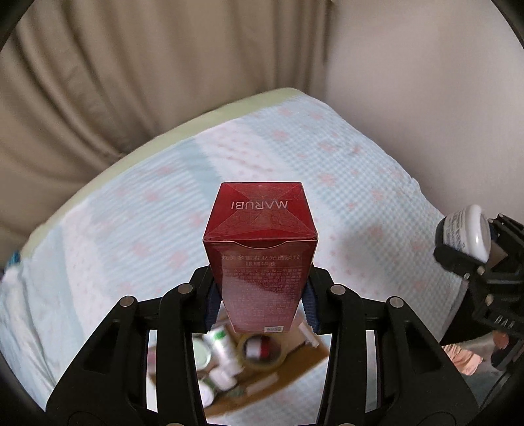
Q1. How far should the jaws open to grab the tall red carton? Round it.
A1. 4 cm

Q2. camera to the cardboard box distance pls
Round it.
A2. 29 cm

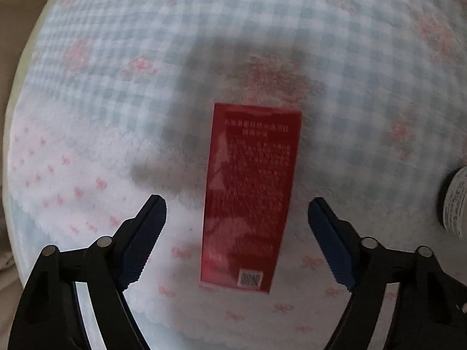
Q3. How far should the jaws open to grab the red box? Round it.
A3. 4 cm

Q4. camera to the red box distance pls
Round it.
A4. 10 cm

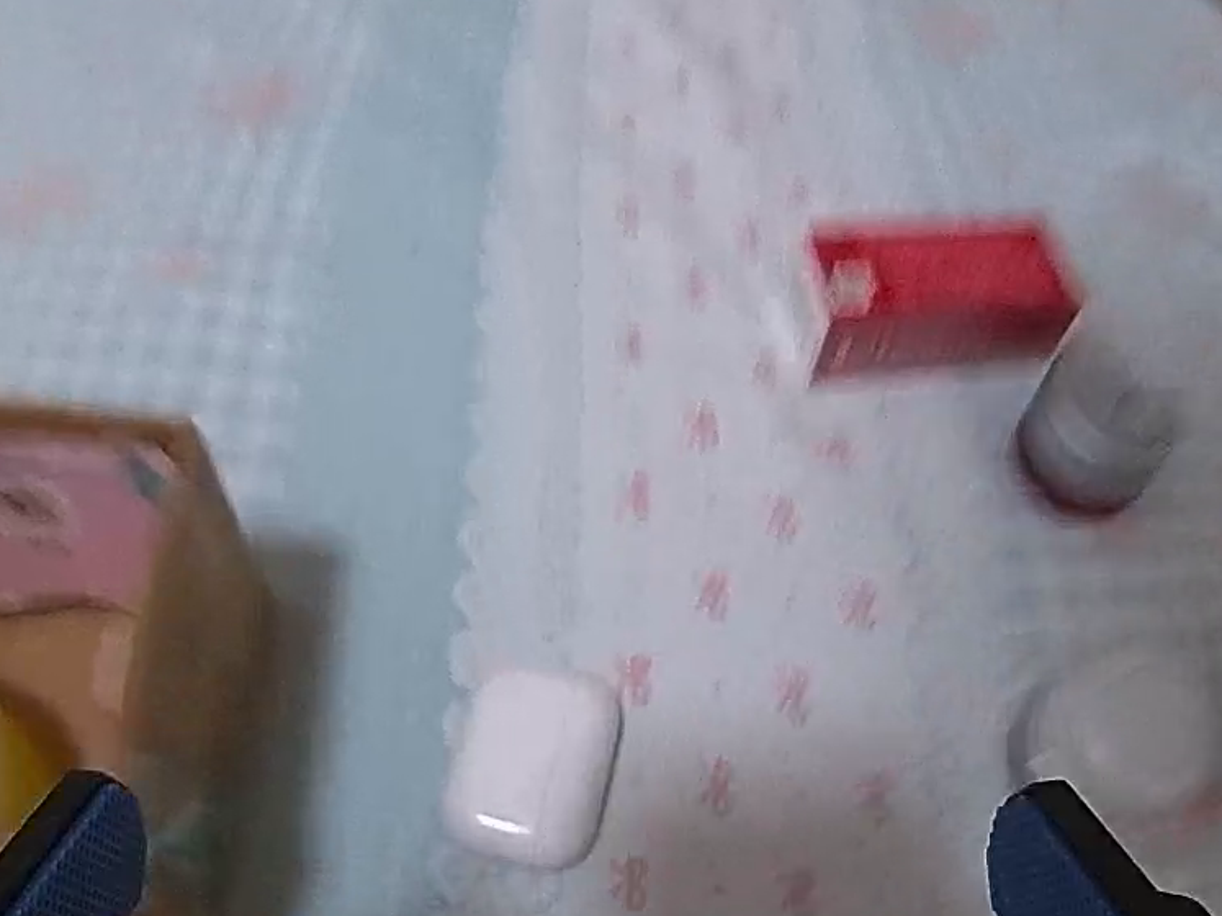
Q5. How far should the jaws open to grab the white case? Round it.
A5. 4 cm

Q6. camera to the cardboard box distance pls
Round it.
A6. 21 cm

